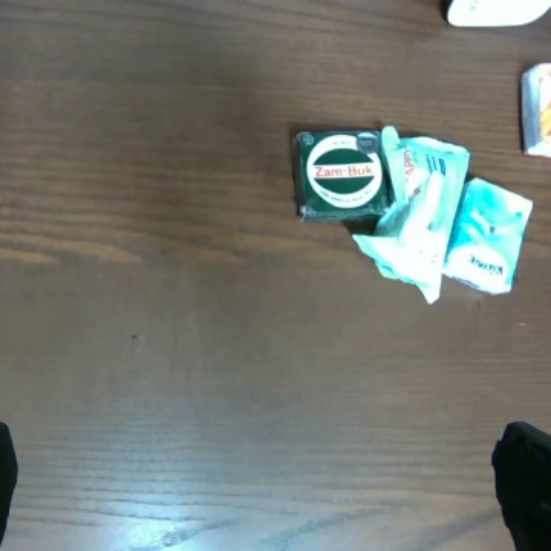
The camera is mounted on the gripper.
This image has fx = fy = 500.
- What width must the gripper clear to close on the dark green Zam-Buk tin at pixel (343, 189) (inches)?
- about 2.5 in
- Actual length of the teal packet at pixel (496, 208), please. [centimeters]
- about 7.8 cm
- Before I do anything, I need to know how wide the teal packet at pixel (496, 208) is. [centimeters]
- about 5.3 cm
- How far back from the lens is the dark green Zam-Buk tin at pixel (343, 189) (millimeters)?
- about 360 mm
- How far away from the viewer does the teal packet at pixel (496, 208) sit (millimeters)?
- about 365 mm
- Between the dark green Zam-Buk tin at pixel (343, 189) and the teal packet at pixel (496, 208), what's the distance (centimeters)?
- about 11.5 cm
